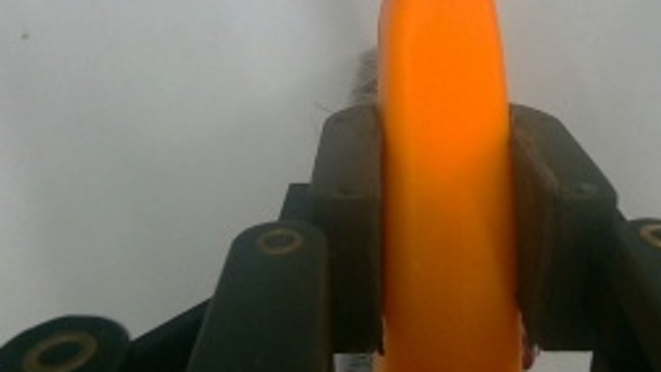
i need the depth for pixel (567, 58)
Maybe 16.7 cm.
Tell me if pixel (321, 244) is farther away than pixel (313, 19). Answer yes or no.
No.
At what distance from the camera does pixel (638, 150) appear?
About 16.0 cm from the camera.
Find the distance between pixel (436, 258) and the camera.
Around 8.8 cm.
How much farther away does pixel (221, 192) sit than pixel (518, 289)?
Roughly 7.7 cm farther from the camera.
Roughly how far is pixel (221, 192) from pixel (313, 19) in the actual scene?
5.9 cm
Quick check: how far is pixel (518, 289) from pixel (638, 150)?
Just about 10.0 cm.
